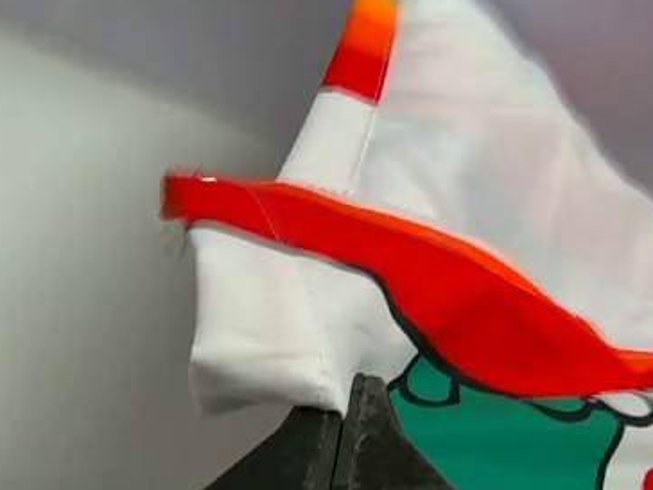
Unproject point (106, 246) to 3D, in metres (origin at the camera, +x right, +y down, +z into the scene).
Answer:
(-0.163, 0.002, 0.538)

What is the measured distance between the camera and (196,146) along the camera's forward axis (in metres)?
0.631

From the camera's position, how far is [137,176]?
58.1 centimetres

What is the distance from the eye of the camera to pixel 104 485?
1.512 ft

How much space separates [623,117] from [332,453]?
0.639 metres

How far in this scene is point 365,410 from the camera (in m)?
0.116

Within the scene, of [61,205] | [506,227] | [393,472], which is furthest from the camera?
[61,205]

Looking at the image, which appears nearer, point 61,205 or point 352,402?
point 352,402

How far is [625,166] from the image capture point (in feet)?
2.368

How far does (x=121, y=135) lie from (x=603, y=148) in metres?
0.455

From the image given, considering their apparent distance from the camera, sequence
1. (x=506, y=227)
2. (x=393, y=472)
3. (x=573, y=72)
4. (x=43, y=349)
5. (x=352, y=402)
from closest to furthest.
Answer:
(x=393, y=472) → (x=352, y=402) → (x=506, y=227) → (x=43, y=349) → (x=573, y=72)

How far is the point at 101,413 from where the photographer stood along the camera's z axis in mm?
481

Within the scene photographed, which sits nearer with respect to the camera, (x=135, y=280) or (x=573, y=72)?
(x=135, y=280)

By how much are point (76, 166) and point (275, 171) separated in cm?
18.7

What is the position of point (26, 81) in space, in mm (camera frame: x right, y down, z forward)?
(-225, -122, 558)

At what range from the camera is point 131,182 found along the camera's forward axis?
0.576 metres

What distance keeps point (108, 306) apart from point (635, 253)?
14.24 inches

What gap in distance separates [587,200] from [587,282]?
3.8cm

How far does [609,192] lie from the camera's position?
0.325m

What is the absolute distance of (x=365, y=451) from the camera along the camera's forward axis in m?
0.096

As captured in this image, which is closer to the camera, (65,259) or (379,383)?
(379,383)

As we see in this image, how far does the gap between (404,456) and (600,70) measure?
0.581m

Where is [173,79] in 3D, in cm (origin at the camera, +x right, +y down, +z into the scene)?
(-12.7, -13.6, 61.2)
